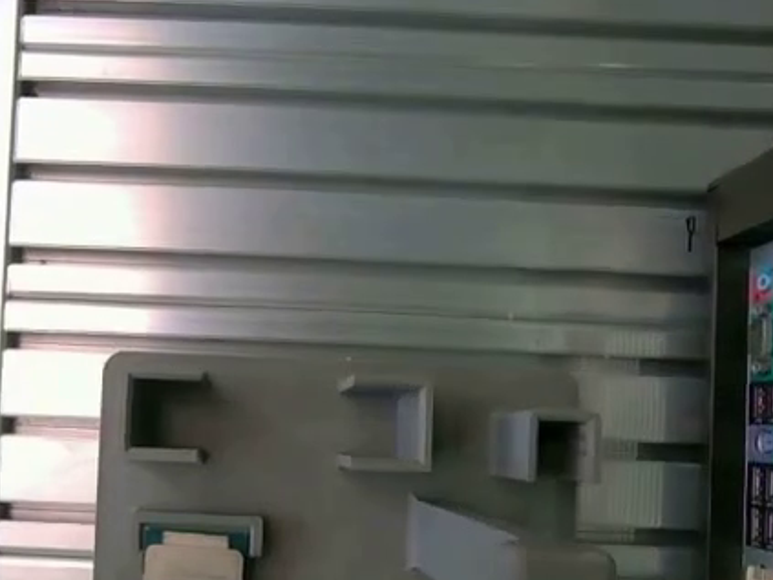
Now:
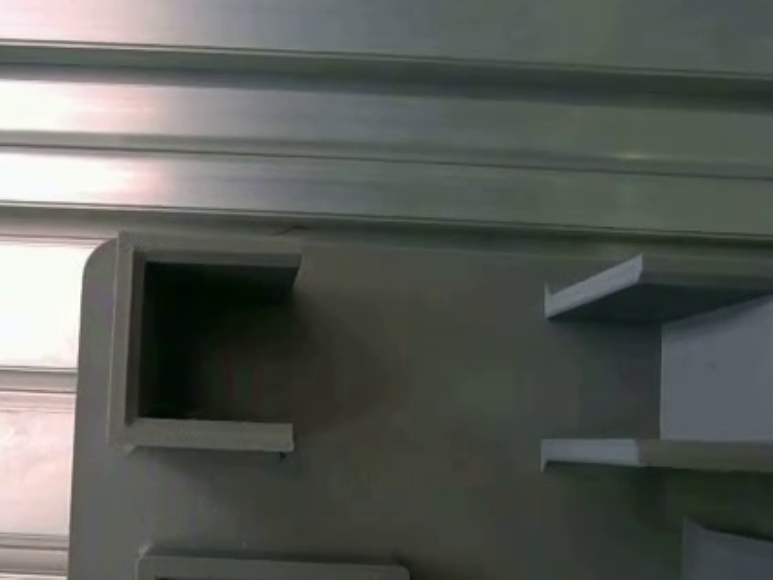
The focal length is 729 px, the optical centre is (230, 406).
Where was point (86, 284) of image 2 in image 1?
[104, 378]
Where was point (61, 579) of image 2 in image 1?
[92, 525]
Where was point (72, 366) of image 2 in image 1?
[97, 417]
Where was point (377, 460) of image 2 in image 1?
[251, 464]
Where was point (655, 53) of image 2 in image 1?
[401, 250]
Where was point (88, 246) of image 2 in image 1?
[105, 353]
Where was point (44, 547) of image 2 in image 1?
[83, 510]
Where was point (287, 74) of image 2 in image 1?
[209, 261]
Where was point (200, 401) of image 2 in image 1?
[162, 435]
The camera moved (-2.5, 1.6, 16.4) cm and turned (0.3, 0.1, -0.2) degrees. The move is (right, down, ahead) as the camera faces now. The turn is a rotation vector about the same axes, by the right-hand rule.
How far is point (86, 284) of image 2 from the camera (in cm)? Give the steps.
In image 1: (104, 378)
Lens distortion: small
Without the rotation = (104, 378) rotated by (-0.3, -0.1, 0.2) degrees = (103, 381)
Parallax in y = 381 - 284 = 97 px
Pixels from centre = 381 - 406 = -25 px
Depth = (focal length × move down - pixels from centre × move ahead) / parallax = (729 × 1.6 - (-25) × 16.4) / 97 = (1166.4 - (-410)) / 97 = 1576.4 / 97 = 16.3 cm
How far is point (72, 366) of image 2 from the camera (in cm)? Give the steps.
In image 1: (97, 417)
Lens distortion: small
Without the rotation = (97, 417) rotated by (-0.3, -0.1, 0.2) degrees = (96, 420)
Parallax in y = 420 - 366 = 54 px
Pixels from centre = 420 - 406 = 14 px
Depth = (focal length × move down - pixels from centre × move ahead) / parallax = (729 × 1.6 - 14 × 16.4) / 54 = (1166.4 - 229.6) / 54 = 936.8 / 54 = 17.3 cm
